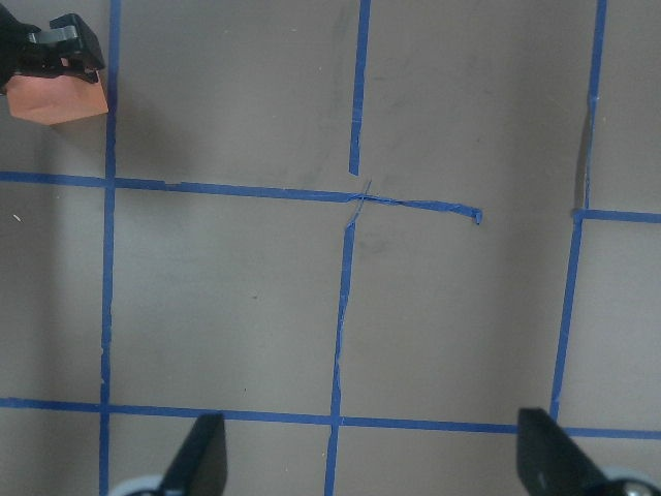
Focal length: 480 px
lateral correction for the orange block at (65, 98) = left
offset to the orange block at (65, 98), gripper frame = left: 0.246 m, then up: 0.161 m, then forward: 0.269 m
